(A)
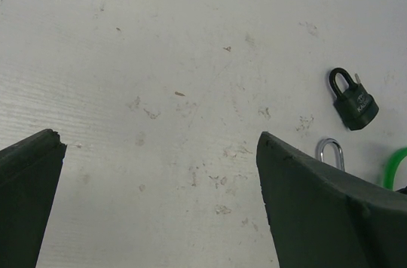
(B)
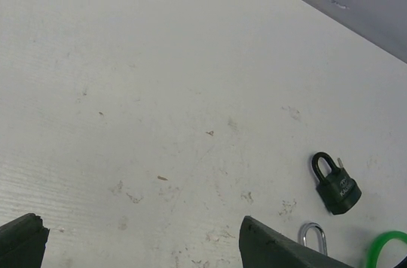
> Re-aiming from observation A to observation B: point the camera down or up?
up
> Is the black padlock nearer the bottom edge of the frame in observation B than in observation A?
yes
